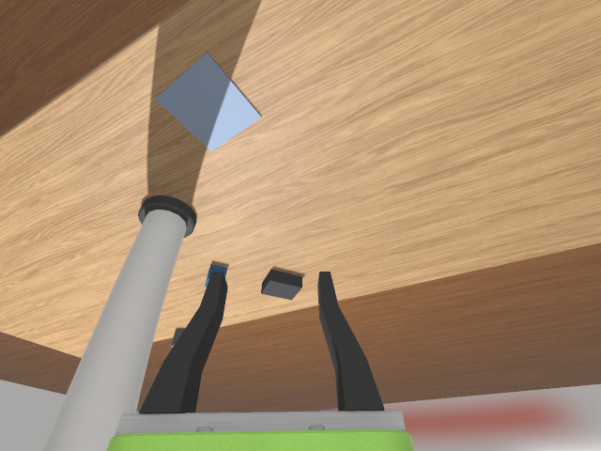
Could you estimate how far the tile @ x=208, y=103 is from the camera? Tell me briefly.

Its depth is about 36.7 cm.

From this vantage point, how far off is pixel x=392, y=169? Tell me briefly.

About 44.1 cm from the camera.

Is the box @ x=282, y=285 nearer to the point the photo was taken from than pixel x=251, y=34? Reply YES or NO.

NO

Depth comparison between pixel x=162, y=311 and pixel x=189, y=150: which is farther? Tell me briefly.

I think pixel x=162, y=311.

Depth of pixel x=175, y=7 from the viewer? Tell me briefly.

I'd estimate 80.8 cm.

